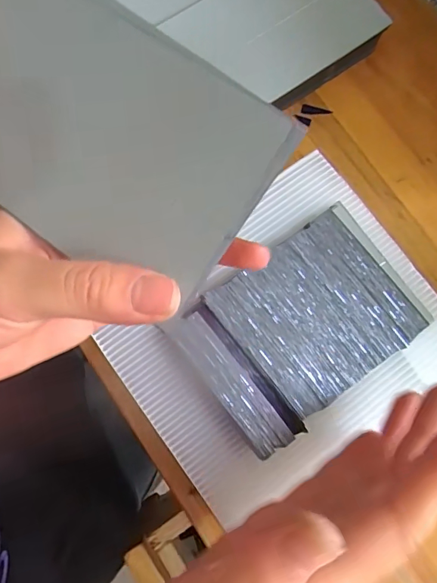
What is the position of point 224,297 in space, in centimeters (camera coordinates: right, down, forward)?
(0.3, 0.3, 22.1)

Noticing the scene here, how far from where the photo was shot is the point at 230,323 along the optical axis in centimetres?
22.0

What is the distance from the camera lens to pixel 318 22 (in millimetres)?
258

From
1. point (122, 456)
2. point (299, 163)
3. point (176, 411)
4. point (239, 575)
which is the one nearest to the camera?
point (239, 575)

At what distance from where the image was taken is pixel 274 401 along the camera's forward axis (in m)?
0.214

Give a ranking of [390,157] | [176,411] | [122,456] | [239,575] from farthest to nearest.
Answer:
[122,456] > [390,157] > [176,411] > [239,575]

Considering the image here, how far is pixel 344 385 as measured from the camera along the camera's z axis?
21.8cm

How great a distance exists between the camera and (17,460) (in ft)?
1.414

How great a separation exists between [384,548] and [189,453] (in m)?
0.104

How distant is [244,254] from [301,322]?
0.196 ft

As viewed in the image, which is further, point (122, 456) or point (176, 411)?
point (122, 456)

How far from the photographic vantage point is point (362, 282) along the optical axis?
226 mm

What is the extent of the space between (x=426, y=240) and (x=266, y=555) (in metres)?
0.207

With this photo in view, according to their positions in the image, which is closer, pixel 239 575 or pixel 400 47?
pixel 239 575

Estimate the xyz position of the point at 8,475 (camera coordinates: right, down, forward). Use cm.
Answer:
(-20.3, 17.8, 42.4)

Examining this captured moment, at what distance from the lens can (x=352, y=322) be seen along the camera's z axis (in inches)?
8.75

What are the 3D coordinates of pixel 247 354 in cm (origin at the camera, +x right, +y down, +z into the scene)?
(1.4, 3.1, 21.7)

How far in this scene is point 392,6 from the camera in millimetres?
281

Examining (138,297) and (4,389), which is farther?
(4,389)

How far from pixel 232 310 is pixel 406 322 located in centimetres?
9.0

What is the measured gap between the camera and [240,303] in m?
0.221

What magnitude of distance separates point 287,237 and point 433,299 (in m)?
0.084

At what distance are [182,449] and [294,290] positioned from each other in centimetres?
9.7
